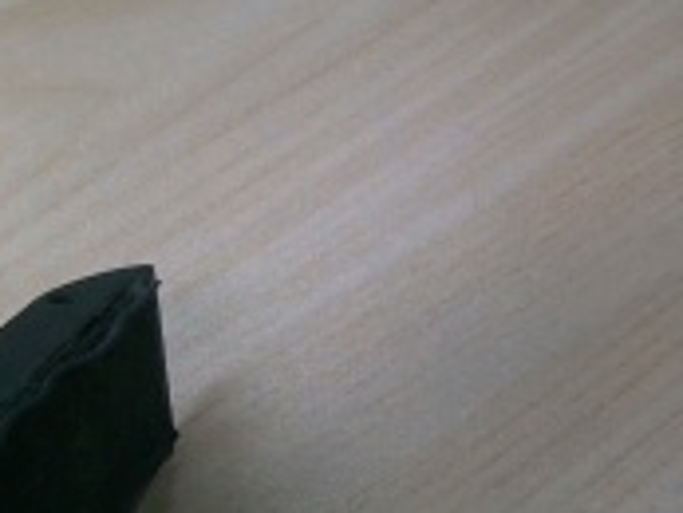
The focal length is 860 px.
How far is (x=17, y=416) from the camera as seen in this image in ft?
0.227

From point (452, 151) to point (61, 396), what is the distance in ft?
0.226

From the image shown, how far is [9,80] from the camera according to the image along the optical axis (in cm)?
13.9

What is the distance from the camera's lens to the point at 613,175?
0.120 m

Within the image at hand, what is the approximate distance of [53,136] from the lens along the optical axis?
0.437 ft

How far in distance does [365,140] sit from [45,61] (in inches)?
2.07

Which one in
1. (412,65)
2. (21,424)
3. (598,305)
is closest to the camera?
(21,424)

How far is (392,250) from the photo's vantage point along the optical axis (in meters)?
0.118

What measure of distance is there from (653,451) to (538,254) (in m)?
0.030

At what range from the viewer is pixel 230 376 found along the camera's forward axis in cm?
11.3

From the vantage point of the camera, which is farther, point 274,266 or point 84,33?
point 84,33

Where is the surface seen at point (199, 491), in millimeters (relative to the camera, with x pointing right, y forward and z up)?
(-17, 107, -29)

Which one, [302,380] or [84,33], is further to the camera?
[84,33]

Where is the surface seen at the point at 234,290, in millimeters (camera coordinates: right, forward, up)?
(-14, 118, -5)

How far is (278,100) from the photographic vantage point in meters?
0.132

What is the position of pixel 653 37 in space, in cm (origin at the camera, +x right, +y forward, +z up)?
(4.9, 13.0, 3.5)

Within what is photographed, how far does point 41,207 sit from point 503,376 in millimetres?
70

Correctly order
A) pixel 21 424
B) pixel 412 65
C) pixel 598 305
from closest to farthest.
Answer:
pixel 21 424, pixel 598 305, pixel 412 65

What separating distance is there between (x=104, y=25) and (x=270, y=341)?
6.2cm

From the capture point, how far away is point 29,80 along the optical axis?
0.139 metres

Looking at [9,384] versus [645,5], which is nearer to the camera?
[9,384]

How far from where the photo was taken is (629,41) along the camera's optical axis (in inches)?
5.14
